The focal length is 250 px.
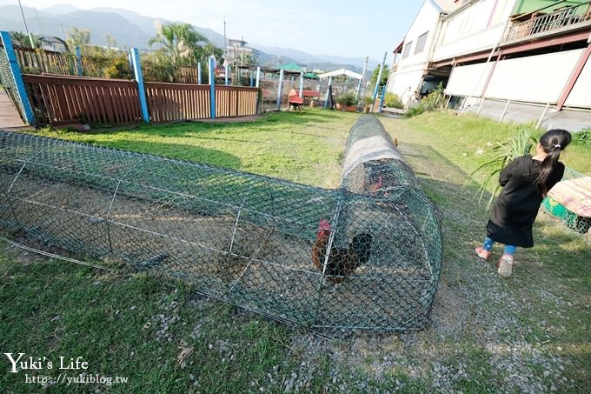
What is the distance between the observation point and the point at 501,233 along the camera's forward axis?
287cm

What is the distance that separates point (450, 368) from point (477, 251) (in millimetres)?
1953

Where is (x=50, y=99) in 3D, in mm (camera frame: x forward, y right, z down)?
(6180, -6158, -2450)

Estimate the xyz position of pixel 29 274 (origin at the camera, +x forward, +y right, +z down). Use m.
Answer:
(2.33, -2.52, 0.73)

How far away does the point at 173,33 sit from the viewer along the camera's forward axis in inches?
904

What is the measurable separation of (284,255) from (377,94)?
24.4 m

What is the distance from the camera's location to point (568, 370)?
2051mm

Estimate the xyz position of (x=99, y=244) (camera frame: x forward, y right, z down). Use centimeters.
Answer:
(279, -223, 54)

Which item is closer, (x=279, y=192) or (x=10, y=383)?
(x=10, y=383)

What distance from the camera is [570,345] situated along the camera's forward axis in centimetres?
226

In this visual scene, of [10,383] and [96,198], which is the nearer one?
[10,383]

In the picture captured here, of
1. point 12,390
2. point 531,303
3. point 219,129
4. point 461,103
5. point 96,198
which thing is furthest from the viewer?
point 461,103

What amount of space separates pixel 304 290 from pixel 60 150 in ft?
12.4

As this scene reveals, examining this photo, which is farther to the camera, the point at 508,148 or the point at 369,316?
the point at 508,148

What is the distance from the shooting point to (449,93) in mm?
16266

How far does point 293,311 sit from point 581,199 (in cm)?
468

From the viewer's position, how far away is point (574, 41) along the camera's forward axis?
8539mm

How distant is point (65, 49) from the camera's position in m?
23.3

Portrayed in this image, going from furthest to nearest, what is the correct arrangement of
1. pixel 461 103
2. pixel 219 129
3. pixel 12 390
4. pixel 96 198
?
pixel 461 103, pixel 219 129, pixel 96 198, pixel 12 390

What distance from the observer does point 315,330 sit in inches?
85.4

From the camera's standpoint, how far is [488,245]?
3.27 meters

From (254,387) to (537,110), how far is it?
1300 centimetres

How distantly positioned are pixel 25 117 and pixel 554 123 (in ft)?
49.3
